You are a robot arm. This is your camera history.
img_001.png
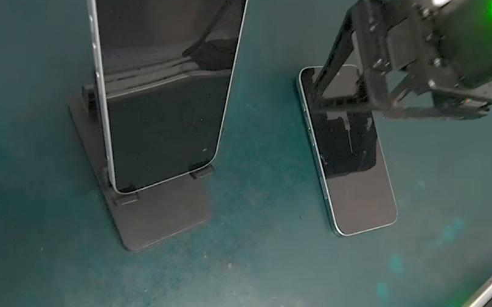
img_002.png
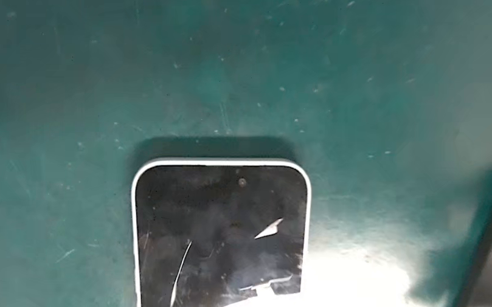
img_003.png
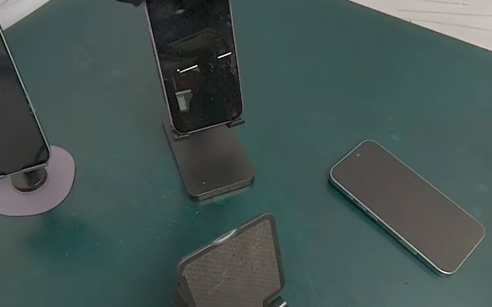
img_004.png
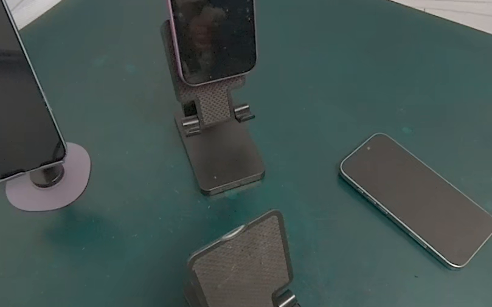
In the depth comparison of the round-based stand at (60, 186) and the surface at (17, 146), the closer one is the surface at (17, 146).
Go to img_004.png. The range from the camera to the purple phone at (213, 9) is 34.4 centimeters.
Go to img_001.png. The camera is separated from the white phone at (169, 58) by 20.4 centimeters.
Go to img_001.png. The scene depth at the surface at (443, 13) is 27.6 centimeters.
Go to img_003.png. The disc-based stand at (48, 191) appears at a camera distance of 40.7 centimeters.
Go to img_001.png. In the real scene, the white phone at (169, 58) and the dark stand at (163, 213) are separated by 12.8 centimeters, point to point.
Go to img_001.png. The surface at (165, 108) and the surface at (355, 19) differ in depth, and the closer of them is the surface at (165, 108).
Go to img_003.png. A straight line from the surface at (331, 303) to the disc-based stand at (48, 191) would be 28.9 centimeters long.
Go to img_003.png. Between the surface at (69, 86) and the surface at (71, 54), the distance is 5.7 centimeters.
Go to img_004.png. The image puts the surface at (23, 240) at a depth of 38.5 centimeters.
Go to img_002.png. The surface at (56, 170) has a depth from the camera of 16.3 centimeters.
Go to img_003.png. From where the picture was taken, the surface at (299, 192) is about 41.4 centimeters away.
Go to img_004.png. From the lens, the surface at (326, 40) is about 56.1 centimeters away.
